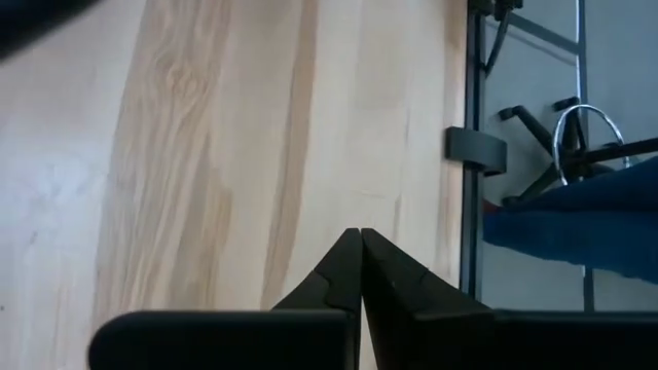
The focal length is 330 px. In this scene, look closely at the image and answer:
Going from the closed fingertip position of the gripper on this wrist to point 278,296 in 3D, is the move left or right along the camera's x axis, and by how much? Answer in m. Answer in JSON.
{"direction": "left", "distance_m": 0.041}

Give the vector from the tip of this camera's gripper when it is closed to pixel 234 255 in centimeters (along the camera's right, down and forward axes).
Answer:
(-6.5, 1.9, 7.8)

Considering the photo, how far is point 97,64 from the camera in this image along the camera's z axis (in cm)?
17.7

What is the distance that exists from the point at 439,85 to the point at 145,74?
205 millimetres

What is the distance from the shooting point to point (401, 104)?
0.25 metres

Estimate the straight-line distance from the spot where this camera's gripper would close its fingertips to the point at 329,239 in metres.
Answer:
0.10

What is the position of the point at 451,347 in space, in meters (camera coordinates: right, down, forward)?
(0.016, 0.021, 0.044)

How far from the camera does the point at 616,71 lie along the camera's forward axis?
171.3 centimetres

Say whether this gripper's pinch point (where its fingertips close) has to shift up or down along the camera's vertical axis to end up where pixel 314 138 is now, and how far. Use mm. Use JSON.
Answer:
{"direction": "up", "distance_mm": 52}

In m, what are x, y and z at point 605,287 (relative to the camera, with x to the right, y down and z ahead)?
(1.261, 0.455, 1.518)

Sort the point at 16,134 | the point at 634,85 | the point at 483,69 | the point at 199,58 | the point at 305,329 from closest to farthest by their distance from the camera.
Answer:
the point at 305,329 → the point at 16,134 → the point at 199,58 → the point at 483,69 → the point at 634,85

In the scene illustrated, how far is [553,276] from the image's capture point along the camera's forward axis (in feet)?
4.53

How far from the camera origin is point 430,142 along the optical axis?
0.822 ft

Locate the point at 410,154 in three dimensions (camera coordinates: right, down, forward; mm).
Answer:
(58, -25, 243)

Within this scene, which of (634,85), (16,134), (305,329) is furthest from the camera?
(634,85)

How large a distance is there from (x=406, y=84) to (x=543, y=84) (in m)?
1.60

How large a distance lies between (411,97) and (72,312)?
243mm

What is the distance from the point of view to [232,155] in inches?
7.72

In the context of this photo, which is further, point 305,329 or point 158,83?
point 158,83

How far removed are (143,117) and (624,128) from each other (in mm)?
2195

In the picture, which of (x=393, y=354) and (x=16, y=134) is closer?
(x=393, y=354)

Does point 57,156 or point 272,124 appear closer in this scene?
point 57,156

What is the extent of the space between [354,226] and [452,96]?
0.451 feet

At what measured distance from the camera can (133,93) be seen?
0.18 metres

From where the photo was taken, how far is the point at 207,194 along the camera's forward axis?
0.19 metres

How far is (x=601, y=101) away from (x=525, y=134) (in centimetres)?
58.8

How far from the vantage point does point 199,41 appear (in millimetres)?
199
